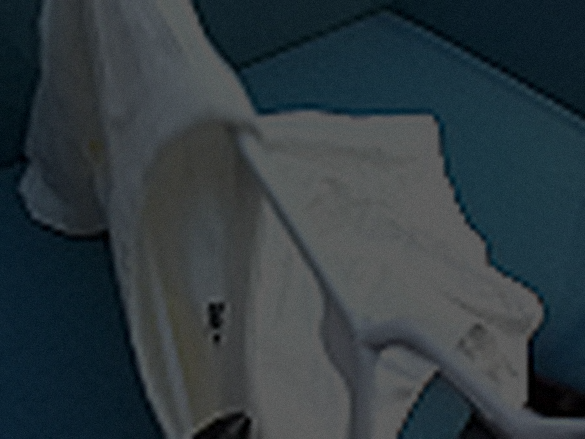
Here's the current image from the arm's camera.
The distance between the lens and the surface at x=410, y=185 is 0.606 metres.
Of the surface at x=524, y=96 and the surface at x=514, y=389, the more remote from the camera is the surface at x=524, y=96.
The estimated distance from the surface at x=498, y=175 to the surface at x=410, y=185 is 0.193 metres.
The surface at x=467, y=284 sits 0.537 metres from the camera.
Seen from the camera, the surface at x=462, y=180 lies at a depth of 0.676 metres.
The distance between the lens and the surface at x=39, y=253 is 0.444 metres.
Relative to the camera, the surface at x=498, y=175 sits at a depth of 0.707 metres.
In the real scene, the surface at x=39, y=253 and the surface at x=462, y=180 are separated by 0.544 metres, point to point.
